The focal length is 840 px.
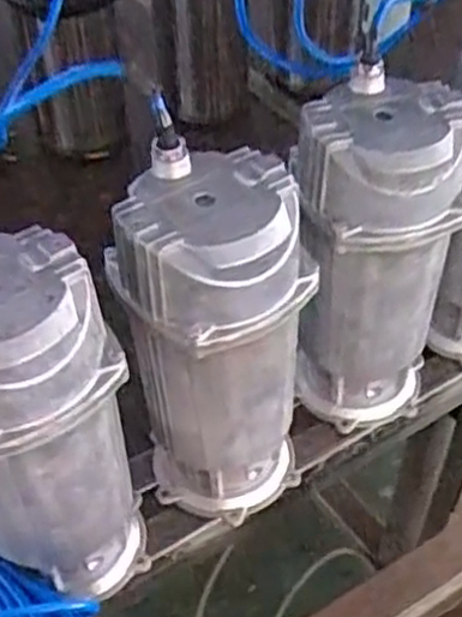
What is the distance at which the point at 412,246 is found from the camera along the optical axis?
64.9 centimetres

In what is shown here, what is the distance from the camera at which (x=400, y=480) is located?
141.0 cm

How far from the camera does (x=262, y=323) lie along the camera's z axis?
576 millimetres

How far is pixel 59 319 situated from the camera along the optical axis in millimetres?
498

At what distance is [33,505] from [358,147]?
33.5cm

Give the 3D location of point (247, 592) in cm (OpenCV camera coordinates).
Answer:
(3.0, 51.8, 149.1)

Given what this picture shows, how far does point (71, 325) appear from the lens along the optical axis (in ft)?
1.667

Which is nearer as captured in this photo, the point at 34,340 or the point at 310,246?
the point at 34,340

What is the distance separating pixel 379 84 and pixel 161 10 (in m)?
0.507

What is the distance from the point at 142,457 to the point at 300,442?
0.510 feet

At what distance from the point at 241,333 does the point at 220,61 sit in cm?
67.1

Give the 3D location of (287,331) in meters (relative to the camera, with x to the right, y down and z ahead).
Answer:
(0.041, 0.018, 0.608)

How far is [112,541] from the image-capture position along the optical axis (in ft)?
2.179

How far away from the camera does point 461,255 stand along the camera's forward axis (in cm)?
78.4

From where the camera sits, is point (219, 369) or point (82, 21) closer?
point (219, 369)

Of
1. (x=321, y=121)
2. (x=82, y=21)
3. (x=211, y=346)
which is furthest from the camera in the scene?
(x=82, y=21)

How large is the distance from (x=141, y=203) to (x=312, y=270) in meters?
0.127

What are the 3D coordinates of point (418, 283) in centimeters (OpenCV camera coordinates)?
(15.2, -1.9, 68.4)

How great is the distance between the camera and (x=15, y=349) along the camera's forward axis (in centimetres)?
48.2

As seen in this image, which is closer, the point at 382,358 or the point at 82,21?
the point at 382,358

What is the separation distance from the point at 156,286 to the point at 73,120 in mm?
606

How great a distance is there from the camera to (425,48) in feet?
3.918

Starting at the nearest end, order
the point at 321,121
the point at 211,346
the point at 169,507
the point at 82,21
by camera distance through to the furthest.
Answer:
the point at 211,346, the point at 321,121, the point at 169,507, the point at 82,21
